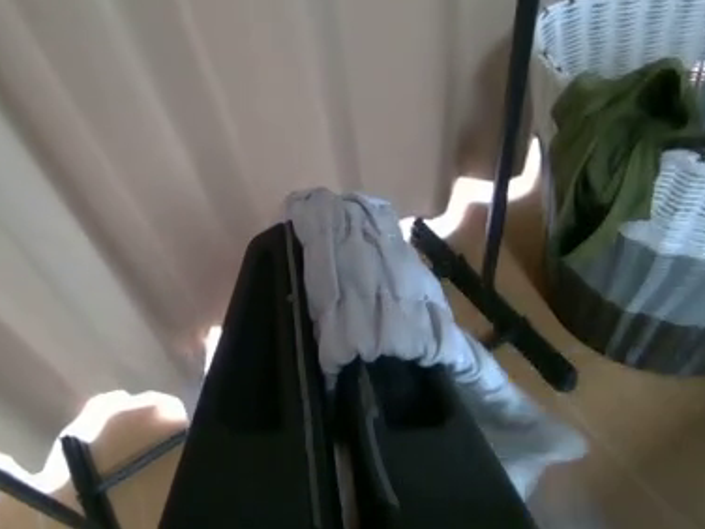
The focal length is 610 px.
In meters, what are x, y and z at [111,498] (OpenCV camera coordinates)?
(-0.399, 0.387, 0.955)

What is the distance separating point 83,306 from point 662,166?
692mm

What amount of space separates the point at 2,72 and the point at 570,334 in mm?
894

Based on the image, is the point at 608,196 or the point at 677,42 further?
the point at 677,42

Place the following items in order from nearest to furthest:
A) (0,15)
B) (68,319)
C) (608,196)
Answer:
(0,15)
(608,196)
(68,319)

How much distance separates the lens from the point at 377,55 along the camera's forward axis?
821 mm

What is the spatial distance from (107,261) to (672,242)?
25.71 inches

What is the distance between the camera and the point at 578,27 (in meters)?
0.86

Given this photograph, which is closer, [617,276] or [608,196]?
[608,196]

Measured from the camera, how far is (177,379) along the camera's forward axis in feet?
3.12

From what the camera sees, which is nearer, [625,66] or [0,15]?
[0,15]

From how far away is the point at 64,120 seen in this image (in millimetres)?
640

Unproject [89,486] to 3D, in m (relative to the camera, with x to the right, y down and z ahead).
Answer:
(-0.435, 0.368, 0.949)

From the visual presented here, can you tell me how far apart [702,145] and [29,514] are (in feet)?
3.51

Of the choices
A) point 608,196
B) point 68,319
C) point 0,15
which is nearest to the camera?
point 0,15

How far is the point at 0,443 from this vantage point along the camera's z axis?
871 millimetres

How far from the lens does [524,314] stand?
1071mm

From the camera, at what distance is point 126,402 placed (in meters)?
1.03

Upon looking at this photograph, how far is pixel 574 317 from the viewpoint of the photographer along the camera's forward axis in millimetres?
999

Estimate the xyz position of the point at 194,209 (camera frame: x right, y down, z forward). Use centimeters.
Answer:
(-21.4, -7.4, 79.6)

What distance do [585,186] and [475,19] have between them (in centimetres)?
32.3

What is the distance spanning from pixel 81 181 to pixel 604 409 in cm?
82.2

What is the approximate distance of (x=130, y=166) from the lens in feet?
2.35
